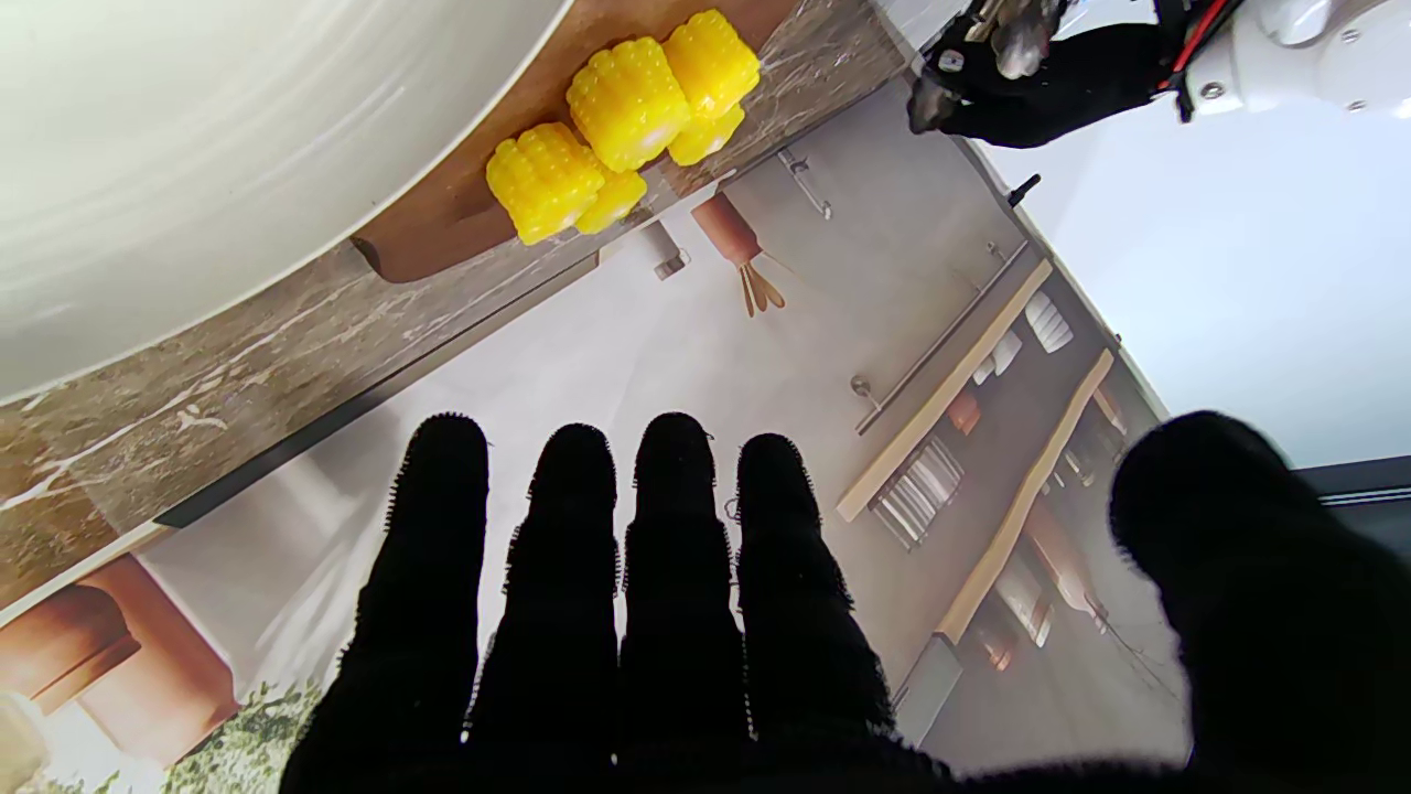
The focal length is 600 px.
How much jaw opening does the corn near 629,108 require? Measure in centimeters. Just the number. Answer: 4.5
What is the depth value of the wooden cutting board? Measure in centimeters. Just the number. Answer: 28.6
